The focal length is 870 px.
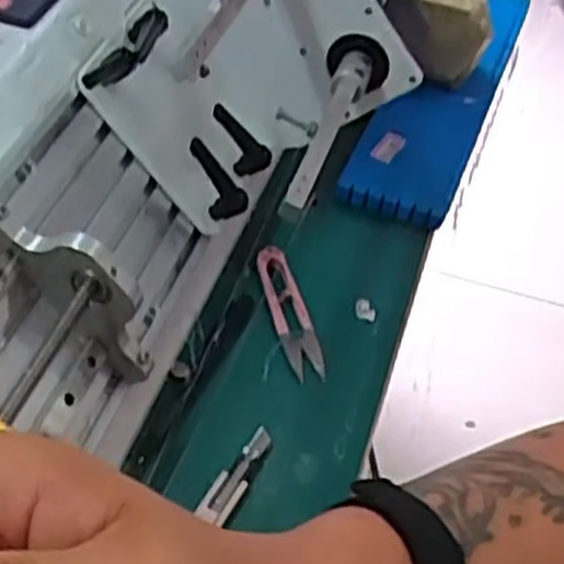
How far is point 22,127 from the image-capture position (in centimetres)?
46.3

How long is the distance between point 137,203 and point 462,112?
329 millimetres

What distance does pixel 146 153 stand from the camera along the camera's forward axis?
496mm

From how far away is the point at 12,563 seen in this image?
0.208 m

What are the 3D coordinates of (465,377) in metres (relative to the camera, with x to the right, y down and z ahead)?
(0.349, 0.184, 1.680)

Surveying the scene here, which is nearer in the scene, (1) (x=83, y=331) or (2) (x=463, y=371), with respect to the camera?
(1) (x=83, y=331)

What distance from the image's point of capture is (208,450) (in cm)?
46.3

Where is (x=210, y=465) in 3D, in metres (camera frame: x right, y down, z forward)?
(-0.038, 0.098, 0.457)

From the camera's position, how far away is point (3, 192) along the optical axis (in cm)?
43.5

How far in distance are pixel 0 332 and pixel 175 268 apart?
0.135m

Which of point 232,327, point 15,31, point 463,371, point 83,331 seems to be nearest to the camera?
point 83,331

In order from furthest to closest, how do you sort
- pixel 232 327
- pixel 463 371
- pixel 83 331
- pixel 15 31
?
pixel 463 371 > pixel 232 327 > pixel 15 31 > pixel 83 331

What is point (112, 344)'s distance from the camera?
424 mm

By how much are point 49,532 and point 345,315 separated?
1.149 feet

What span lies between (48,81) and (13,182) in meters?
0.068

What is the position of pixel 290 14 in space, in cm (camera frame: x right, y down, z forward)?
(0.4, -14.8, 51.1)

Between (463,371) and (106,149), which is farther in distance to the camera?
(463,371)

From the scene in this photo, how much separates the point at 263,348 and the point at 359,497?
204mm

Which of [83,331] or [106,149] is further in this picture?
[106,149]

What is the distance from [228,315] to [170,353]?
1.88 inches

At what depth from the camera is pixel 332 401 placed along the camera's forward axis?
1.679 ft

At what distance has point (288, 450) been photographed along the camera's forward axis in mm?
474

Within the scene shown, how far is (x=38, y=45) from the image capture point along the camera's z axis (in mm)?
477
